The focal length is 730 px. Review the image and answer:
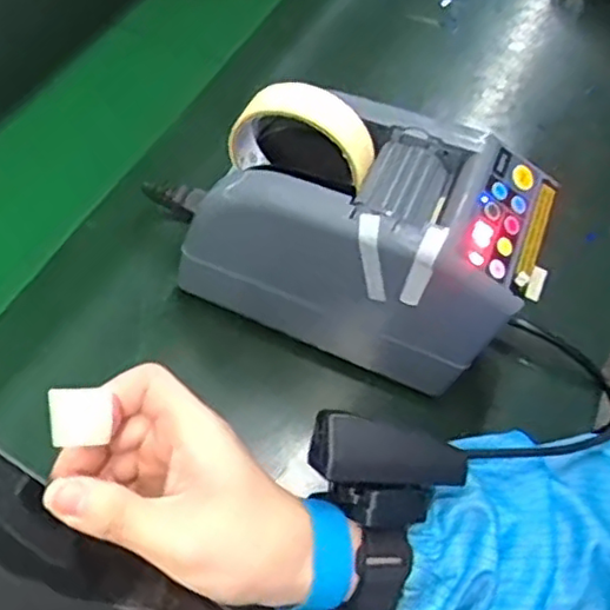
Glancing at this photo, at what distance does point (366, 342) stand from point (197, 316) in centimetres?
12.9

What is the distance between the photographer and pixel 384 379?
1.618ft

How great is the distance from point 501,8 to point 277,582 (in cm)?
67.0

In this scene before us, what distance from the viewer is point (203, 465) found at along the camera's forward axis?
30.5 centimetres

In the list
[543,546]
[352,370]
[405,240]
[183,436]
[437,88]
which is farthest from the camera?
[437,88]

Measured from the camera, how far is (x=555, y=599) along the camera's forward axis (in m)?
0.362

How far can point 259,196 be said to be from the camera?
42.0cm

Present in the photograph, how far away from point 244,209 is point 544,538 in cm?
23.8

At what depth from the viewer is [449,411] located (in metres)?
0.502

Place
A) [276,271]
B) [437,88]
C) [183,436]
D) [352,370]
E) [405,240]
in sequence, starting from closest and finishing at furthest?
1. [183,436]
2. [405,240]
3. [276,271]
4. [352,370]
5. [437,88]

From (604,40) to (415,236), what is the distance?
0.504m

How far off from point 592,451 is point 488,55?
46.4cm

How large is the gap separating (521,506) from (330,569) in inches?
4.09

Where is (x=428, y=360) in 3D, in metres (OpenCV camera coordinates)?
(0.076, 0.035, 0.456)

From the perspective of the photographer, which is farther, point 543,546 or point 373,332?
point 373,332

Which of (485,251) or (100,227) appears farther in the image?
(100,227)

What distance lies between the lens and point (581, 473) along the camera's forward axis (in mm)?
385

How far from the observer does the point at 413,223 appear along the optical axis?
409 mm

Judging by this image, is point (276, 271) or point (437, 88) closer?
point (276, 271)

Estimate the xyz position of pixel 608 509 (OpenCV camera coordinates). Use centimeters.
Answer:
(15.2, 10.2, 37.4)

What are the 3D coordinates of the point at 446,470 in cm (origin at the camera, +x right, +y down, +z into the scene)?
(6.6, 7.7, 34.3)

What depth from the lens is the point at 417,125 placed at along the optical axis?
17.47 inches

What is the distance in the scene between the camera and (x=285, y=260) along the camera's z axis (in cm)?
44.0
